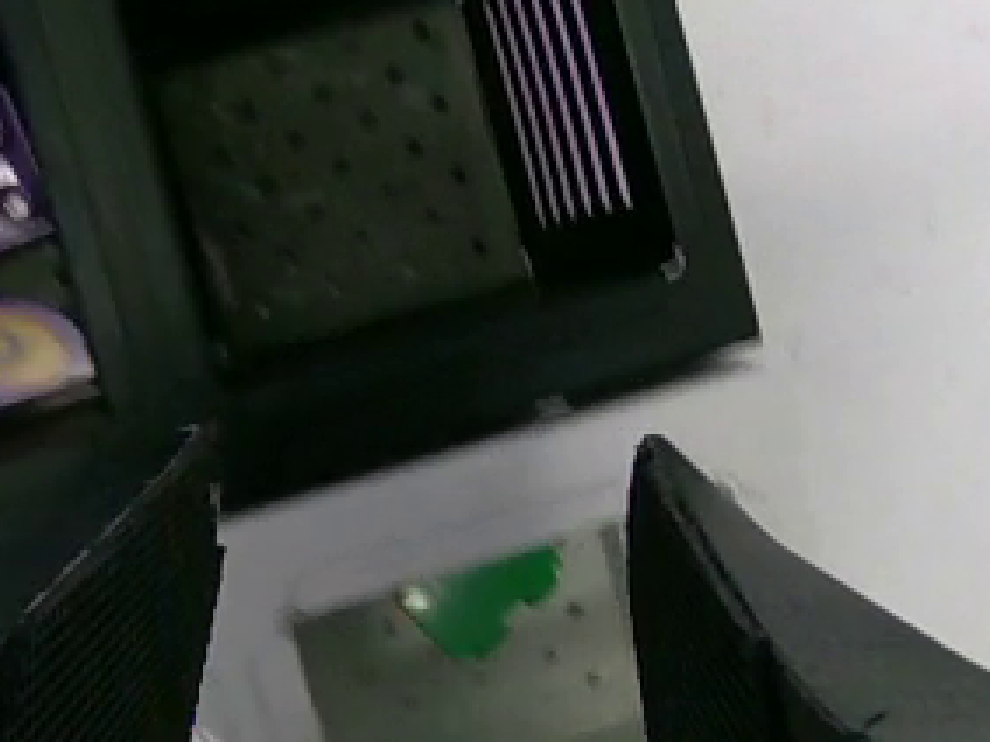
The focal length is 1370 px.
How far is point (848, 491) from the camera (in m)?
0.365
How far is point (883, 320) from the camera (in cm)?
36.7
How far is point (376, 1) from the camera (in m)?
0.317
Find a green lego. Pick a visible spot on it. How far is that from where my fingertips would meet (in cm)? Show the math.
Where the fingertips would meet: at (420, 458), depth ≈ 14.9 cm
Green lego: at (460, 610), depth ≈ 28.6 cm
Forward = object depth - fingertip depth = 28.6 - 14.9 = 13.7 cm
Right of the fingertips ≈ 0.3 cm
Down from the fingertips ≈ 4.8 cm
Straight-line distance = √(forward² + right² + down²) = √(13.7² + 0.3² + 4.8²) = 14.5 cm
